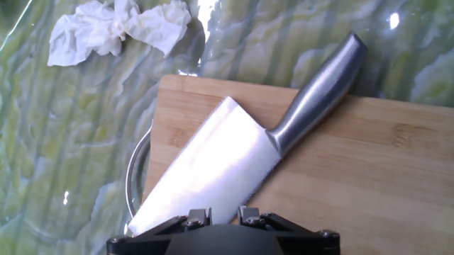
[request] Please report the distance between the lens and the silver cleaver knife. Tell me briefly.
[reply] Close to 0.309m.
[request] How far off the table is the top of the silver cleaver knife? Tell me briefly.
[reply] It reaches 0.038m.
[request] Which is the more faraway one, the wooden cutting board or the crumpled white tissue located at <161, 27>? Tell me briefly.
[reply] The crumpled white tissue is further.
